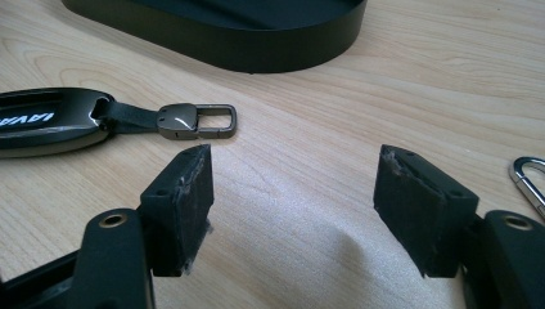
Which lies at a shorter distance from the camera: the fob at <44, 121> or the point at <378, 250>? point at <378, 250>
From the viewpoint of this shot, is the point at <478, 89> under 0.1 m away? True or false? false
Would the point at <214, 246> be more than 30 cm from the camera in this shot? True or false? false
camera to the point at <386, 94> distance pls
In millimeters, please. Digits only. 172
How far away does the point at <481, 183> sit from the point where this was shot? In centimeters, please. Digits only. 13.2
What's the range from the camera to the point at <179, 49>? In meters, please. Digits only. 0.197
